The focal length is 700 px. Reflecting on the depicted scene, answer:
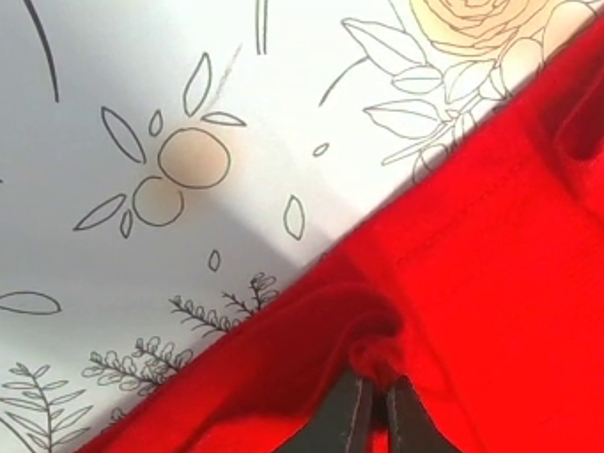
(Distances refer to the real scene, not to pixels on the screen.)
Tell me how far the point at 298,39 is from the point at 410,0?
2.2 cm

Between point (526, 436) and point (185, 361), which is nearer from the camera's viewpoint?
point (185, 361)

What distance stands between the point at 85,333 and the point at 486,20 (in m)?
0.096

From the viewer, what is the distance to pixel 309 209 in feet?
0.457

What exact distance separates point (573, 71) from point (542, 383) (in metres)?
0.102

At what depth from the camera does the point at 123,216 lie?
0.411 ft

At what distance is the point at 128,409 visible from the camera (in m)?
0.147

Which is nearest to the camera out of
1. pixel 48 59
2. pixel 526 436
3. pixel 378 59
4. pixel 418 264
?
pixel 48 59

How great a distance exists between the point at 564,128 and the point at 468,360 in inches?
2.75

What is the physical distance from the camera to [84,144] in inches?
4.60

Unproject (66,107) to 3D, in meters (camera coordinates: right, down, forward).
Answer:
(-0.036, -0.018, 0.113)

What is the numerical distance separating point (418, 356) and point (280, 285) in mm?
47

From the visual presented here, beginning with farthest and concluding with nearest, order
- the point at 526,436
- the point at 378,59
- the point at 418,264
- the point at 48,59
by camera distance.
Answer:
the point at 526,436, the point at 418,264, the point at 378,59, the point at 48,59

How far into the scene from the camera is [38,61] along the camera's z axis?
109 millimetres

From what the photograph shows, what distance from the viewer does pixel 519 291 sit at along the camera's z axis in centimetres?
17.6

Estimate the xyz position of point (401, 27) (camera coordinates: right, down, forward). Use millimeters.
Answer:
(18, -35, 127)

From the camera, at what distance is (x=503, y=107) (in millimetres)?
145

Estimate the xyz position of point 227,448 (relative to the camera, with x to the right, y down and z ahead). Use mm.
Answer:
(-17, 51, 158)

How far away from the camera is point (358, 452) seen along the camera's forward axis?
94mm

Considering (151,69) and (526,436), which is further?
(526,436)

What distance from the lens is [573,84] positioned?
0.145m

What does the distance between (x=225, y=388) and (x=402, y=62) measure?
3.02 inches

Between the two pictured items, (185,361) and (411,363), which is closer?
(185,361)
